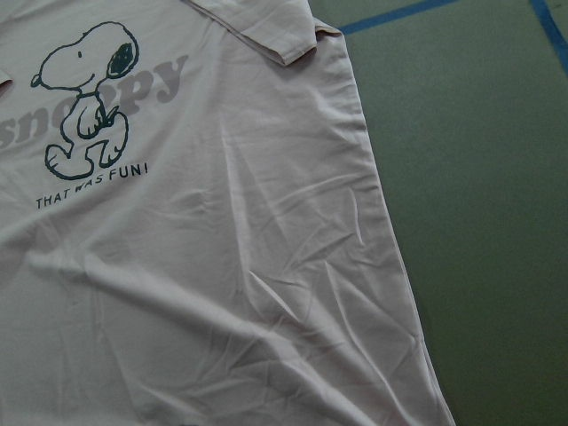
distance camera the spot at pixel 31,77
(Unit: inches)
Around 16.5 inches.
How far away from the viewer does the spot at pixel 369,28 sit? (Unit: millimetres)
Depth: 342 millimetres.
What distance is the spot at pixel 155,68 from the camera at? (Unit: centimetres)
38.4 centimetres, roughly.
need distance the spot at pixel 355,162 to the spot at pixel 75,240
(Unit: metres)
That's roughly 0.237 metres.
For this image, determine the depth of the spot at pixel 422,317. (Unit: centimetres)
That's 26.3 centimetres.
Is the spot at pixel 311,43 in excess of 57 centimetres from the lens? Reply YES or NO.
NO.
